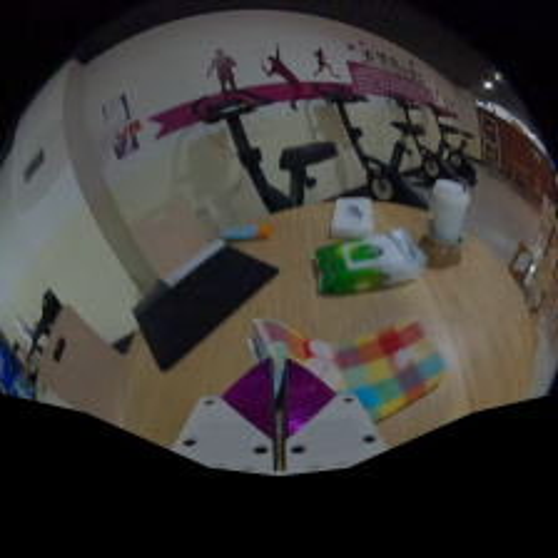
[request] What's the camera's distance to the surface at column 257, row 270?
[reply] About 485 millimetres.
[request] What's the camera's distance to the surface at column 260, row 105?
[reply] About 1098 millimetres.
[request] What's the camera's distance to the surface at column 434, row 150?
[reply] About 2770 millimetres.
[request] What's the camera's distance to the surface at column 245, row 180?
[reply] About 1811 millimetres.
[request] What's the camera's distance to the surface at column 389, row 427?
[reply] About 198 millimetres.
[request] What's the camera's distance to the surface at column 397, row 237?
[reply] About 395 millimetres.
